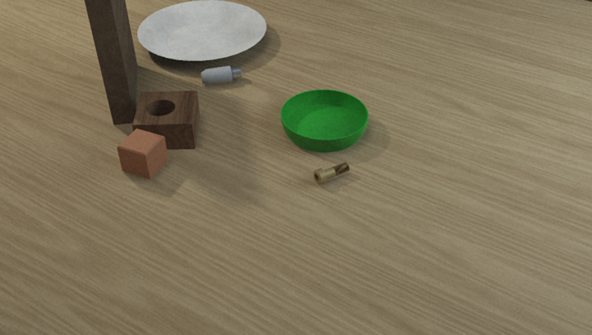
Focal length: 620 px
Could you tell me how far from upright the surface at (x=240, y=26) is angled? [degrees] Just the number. 65
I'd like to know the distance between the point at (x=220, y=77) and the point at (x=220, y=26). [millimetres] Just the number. 152
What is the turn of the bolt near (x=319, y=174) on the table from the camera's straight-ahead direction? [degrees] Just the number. 61
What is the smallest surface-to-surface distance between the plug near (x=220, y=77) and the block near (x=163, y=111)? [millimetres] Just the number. 57
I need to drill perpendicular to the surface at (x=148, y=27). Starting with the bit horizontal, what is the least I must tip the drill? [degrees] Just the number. 63
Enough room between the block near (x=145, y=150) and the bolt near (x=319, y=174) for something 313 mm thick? no
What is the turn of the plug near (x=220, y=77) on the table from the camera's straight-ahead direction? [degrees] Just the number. 74
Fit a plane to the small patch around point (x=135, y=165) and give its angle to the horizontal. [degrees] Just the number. 90
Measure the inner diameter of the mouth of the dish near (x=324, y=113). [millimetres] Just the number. 94
